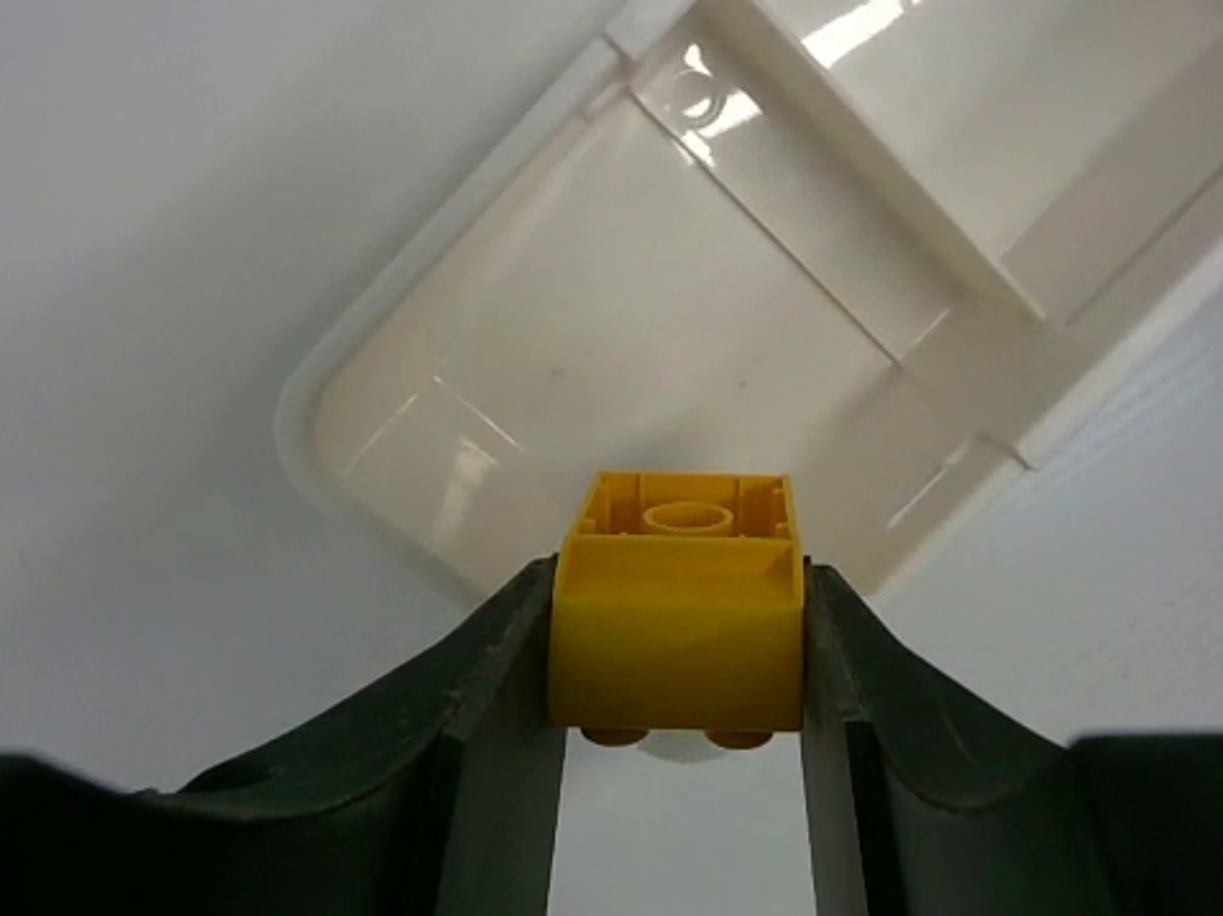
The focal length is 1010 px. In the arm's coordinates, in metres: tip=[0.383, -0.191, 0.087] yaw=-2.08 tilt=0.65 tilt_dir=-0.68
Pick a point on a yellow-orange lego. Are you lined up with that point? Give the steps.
Yellow-orange lego: at (676, 633)
Where the gripper would land if lowered vertically: (683, 578)
Error right in the picture: about -0.003 m
Error up in the picture: about 0.004 m
Picture right, in the arm's axes = (cos(yaw), sin(yaw)) = (cos(-2.08), sin(-2.08)) = (-0.487, -0.873)
Picture up, in the arm's axes = (-sin(yaw), cos(yaw)) = (0.873, -0.487)
Move = error right * picture right + error up * picture up = -0.003 * (-0.487, -0.873) + 0.004 * (0.873, -0.487) = (0.005, 0.001) m
Target = tip + move = (0.383, -0.191) + (0.005, 0.001) = (0.388, -0.190) m
Length of the move = sqrt(0.005^2 + 0.001^2) = 0.005 m
Lined up (within 0.02 m)? 0.005 < 0.02, so yes
